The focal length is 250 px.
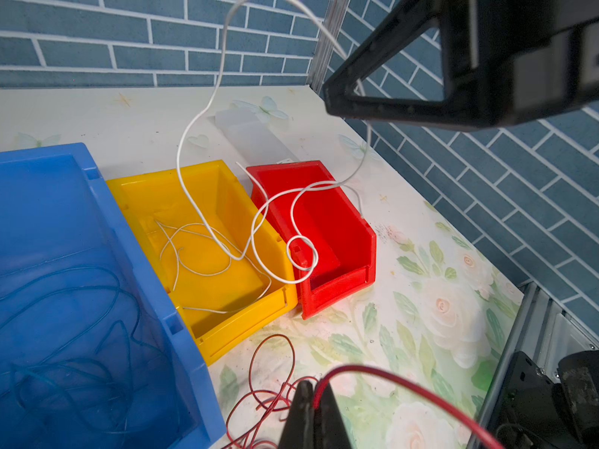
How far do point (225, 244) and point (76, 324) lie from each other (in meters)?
0.15

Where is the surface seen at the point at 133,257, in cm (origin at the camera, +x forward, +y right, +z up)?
(17.5, -11.0, -2.1)

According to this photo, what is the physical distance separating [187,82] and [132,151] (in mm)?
244

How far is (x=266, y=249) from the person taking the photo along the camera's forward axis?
27.8 centimetres

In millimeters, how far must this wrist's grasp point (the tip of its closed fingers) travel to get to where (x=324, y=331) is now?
216

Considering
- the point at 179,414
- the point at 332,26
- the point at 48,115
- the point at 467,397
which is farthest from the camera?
the point at 332,26

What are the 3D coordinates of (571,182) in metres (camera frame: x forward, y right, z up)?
(0.411, 0.468, 0.067)

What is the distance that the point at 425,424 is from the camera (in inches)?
10.48

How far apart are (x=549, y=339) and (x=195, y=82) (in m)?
0.82

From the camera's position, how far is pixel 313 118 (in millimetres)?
605

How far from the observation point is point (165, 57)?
496mm

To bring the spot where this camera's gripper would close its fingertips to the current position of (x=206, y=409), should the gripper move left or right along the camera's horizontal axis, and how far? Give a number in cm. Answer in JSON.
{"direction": "left", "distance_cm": 6.4}

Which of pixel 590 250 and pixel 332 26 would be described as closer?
pixel 590 250

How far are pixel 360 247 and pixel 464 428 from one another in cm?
23.5

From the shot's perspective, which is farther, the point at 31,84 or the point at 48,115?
the point at 31,84

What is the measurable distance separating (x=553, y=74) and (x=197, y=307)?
0.29 m

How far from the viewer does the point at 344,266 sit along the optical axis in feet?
1.18

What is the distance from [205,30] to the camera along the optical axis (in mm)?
504

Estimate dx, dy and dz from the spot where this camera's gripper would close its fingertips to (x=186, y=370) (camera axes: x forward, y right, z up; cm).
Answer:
(5.2, -7.0, -2.2)

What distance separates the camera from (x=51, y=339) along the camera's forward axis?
0.727ft

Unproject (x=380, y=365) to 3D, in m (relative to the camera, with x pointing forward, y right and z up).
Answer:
(0.292, 0.099, -0.161)

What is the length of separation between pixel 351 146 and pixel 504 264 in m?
0.42

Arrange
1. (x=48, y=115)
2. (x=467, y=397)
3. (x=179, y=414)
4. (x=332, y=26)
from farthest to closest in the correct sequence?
1. (x=332, y=26)
2. (x=48, y=115)
3. (x=467, y=397)
4. (x=179, y=414)

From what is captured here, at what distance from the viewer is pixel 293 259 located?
0.26 metres

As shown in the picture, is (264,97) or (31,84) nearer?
(31,84)

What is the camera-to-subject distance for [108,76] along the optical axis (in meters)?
0.47

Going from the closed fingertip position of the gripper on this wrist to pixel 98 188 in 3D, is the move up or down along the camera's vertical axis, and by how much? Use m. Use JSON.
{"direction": "up", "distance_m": 0.081}
